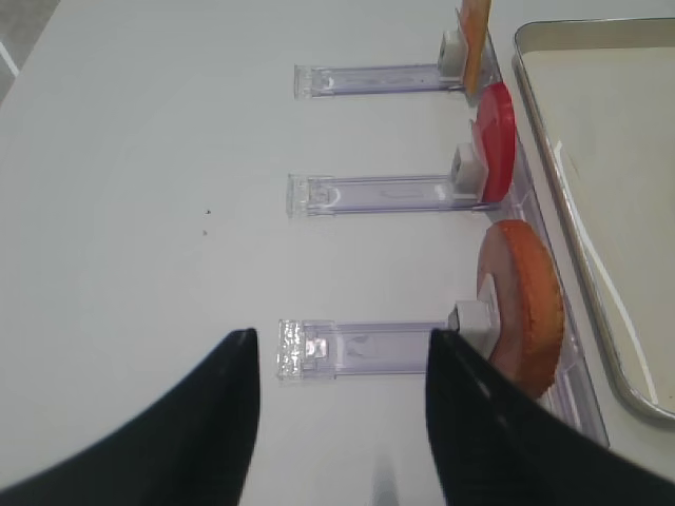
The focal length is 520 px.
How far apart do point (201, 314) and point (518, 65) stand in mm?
331

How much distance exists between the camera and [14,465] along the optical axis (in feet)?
0.994

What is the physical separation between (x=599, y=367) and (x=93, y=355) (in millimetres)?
309

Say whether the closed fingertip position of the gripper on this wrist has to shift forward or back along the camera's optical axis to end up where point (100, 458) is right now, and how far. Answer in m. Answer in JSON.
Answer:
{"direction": "back", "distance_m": 0.054}

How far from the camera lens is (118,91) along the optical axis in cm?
47.6

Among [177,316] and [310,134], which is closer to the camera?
[177,316]

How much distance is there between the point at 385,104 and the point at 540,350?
0.902 ft

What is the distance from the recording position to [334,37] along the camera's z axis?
0.504 m

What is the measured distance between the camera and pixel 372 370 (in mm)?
314

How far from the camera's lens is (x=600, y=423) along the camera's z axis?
0.277 meters

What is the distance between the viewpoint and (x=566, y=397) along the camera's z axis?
11.36 inches

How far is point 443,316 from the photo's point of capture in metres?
0.326

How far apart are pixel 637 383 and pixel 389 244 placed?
16.8 centimetres

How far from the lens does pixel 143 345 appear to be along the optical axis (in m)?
0.335

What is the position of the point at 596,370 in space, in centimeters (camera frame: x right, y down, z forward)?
(14.7, 8.1, 29.8)

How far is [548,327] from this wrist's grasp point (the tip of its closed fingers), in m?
0.136

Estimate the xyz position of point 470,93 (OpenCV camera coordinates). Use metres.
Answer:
(0.110, -0.113, 0.430)

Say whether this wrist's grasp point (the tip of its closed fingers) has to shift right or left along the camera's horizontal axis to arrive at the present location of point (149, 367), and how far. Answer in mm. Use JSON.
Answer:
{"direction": "left", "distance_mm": 120}

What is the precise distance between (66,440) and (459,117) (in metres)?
0.360

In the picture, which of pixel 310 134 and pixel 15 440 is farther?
pixel 310 134

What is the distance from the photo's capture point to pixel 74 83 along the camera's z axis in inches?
19.08

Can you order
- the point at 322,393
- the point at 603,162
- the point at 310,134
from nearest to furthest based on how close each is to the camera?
the point at 322,393, the point at 603,162, the point at 310,134

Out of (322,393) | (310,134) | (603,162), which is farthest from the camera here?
(310,134)

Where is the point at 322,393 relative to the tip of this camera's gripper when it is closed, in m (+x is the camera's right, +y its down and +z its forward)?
(-0.011, 0.070, 0.188)

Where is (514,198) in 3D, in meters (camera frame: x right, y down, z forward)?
(0.124, -0.022, 0.366)

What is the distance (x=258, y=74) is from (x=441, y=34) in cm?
17.9
